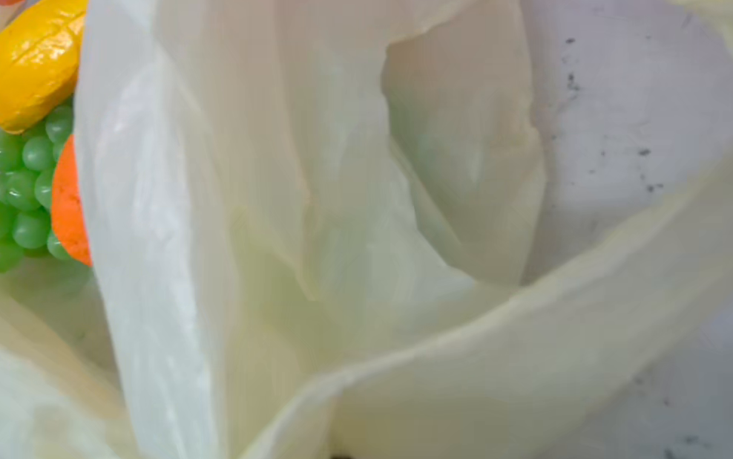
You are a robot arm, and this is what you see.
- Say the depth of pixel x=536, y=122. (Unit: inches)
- Maybe 6.3 inches.
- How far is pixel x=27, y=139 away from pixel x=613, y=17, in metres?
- That's roughly 0.230 metres.
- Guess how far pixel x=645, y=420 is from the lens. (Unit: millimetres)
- Somewhere near 126 millimetres.
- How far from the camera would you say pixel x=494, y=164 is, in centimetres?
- Estimated at 15.6 centimetres.
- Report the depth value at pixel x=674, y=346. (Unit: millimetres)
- Somewhere near 128 millimetres.
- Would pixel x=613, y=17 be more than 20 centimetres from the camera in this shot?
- no
